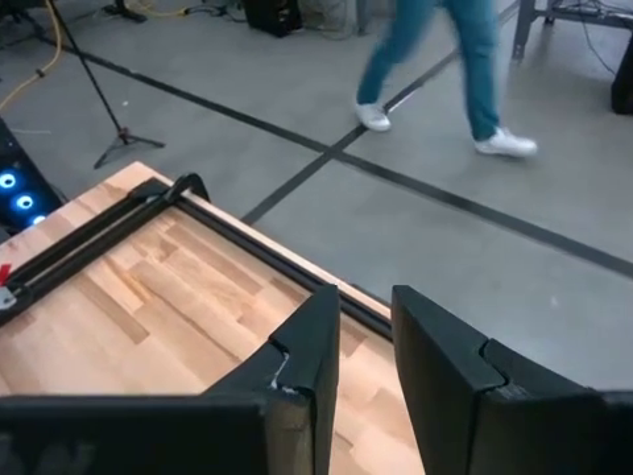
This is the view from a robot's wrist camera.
Prompt: Pick the farther one: the surface at (441, 124) or the surface at (408, 430).
Response: The surface at (441, 124).

Prompt: What's the z-distance of the surface at (346, 42) from the camera? Answer in feet.
Response: About 10.9 feet.

Prompt: i need the depth for the surface at (571, 253)
Answer in feet.
Response: About 5.5 feet.

Prompt: If you measured straight from the surface at (135, 156) to the surface at (571, 253) with a ruler, what would you get? Answer in feet.
Response: About 7.7 feet.

